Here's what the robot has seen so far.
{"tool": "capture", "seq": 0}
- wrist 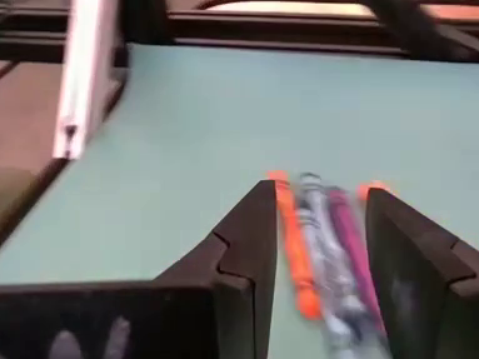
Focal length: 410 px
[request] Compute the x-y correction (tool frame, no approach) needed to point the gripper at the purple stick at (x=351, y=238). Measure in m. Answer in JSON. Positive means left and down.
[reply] {"left_m": -0.020, "down_m": 0.057}
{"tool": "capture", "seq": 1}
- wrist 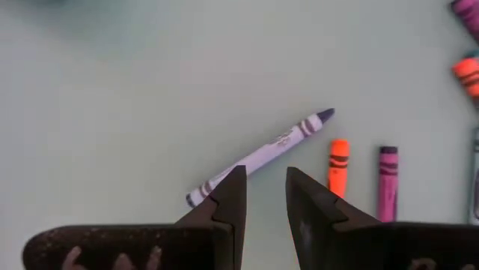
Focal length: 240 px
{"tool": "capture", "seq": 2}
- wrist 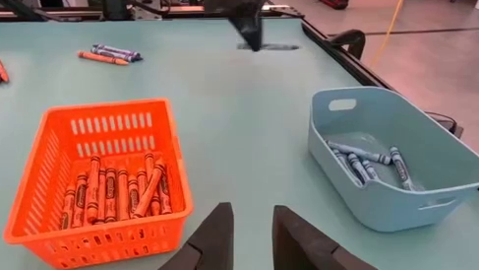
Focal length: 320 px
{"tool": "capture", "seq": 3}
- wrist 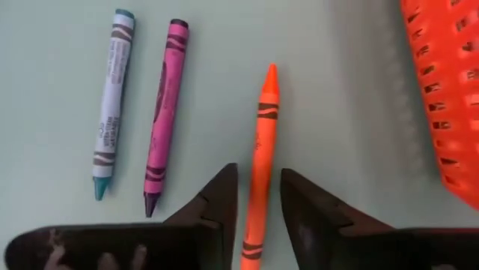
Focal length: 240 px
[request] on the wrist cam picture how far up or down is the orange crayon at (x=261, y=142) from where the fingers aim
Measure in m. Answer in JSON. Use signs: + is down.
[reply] {"down_m": -0.021}
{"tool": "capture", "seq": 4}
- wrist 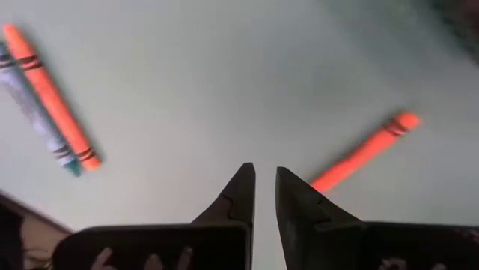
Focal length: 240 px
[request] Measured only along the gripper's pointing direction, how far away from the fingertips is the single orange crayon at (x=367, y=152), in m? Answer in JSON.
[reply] {"value_m": 0.030}
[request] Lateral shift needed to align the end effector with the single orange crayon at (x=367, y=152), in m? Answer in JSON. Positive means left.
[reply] {"left_m": -0.060}
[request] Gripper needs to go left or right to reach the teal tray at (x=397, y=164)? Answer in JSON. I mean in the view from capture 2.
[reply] {"value": "right"}
